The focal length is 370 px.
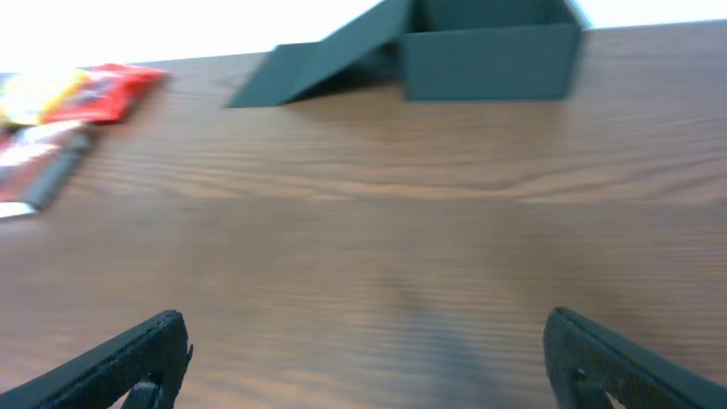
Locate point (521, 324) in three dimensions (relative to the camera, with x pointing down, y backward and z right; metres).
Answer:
(0.077, -0.232, 0.102)

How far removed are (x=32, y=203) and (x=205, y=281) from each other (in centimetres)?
24.1

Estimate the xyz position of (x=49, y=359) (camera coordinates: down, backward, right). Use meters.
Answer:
(0.112, -0.259, -0.220)

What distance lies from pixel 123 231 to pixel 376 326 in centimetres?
26.0

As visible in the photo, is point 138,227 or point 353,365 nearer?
point 353,365

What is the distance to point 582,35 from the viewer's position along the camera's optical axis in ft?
1.156

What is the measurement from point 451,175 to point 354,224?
0.335 feet

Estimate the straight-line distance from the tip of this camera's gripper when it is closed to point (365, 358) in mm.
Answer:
150

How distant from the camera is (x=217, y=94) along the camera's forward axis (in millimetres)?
522

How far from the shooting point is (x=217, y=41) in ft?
2.131

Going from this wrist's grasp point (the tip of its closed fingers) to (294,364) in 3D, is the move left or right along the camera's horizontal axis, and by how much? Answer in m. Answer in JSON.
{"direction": "left", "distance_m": 0.041}

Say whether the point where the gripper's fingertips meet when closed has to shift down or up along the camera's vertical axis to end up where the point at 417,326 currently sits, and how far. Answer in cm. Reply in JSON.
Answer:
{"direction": "down", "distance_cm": 4.6}

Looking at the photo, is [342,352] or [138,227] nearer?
[342,352]

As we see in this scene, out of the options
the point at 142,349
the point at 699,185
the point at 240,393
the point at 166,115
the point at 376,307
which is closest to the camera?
the point at 142,349

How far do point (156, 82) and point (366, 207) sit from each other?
1.526 ft

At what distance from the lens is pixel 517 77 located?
39.3 centimetres

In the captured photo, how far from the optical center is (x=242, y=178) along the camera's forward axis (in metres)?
0.377

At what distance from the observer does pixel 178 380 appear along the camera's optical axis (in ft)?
0.303

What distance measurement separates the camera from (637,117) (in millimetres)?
362

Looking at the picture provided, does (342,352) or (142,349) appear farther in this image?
(342,352)

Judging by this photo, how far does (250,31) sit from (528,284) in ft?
1.951

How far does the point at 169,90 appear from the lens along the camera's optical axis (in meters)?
0.557

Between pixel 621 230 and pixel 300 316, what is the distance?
244 millimetres

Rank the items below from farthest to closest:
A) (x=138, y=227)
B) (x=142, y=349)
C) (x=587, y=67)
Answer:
(x=587, y=67), (x=138, y=227), (x=142, y=349)

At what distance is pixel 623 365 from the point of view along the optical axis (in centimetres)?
6.8

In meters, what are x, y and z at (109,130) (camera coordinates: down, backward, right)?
(-0.097, -0.491, -0.337)

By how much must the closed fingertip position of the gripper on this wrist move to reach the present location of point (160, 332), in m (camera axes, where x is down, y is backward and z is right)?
(-0.005, 0.011, -0.045)
